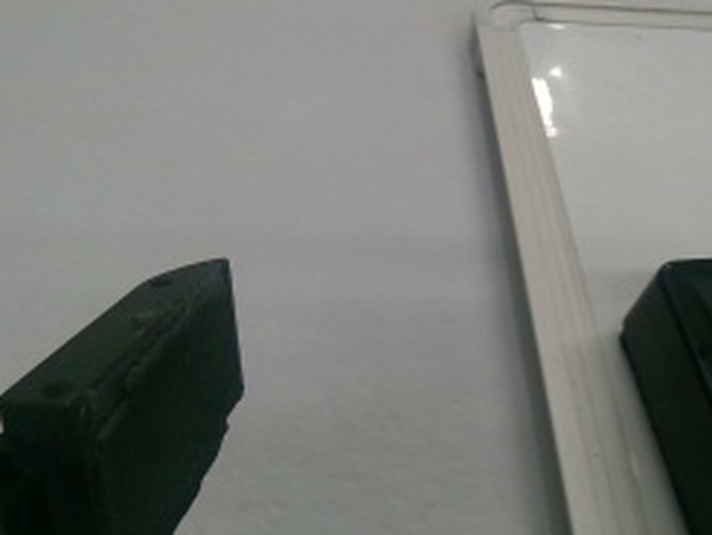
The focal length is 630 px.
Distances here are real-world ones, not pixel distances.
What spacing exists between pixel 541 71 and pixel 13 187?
0.577 ft

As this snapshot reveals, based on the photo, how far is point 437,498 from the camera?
0.458 ft

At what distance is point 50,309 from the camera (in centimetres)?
17.3

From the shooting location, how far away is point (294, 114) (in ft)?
0.72

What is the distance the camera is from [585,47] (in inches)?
9.18

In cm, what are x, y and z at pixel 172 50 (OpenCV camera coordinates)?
(-6.5, -7.9, 24.2)

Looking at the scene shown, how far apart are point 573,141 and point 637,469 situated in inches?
4.40

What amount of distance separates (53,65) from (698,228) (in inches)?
8.80

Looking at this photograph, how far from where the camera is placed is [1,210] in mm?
195

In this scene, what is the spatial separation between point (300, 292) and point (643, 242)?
0.10 meters

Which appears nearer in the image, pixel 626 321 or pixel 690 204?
pixel 626 321

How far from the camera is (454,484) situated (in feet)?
0.47

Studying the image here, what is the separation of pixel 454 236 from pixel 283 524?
3.66 inches

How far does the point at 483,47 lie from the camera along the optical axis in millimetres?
227

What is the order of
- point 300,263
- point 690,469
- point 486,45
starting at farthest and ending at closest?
point 486,45 > point 300,263 > point 690,469

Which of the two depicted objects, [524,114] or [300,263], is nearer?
[300,263]

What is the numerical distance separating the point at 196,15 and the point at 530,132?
140 mm

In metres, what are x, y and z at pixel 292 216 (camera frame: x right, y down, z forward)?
(-0.018, -0.015, 0.193)

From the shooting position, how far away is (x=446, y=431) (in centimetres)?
15.0

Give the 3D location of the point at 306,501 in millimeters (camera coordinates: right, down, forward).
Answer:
(-10, 52, 141)

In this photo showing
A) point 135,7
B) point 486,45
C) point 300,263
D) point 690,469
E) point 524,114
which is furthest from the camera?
point 135,7

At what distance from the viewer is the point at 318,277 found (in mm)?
179

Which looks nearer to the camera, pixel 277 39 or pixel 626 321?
pixel 626 321
